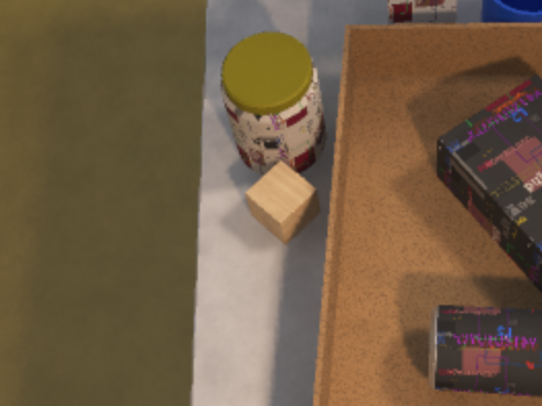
The block seen at (283, 203) lies at roughly 93 cm from the camera.
The depth of point (384, 42) minus the depth of the can seen at (516, 351) comes out to 16 cm.
The picture puts point (407, 23) at a depth of 100 cm.
Relative to the camera, point (211, 273) sits at a depth of 96 cm.
Point (462, 79) sits 101 cm from the camera.
Relative to the camera, point (355, 339) sits at a depth of 91 cm.
In camera coordinates, point (386, 186) has a depth of 97 cm.
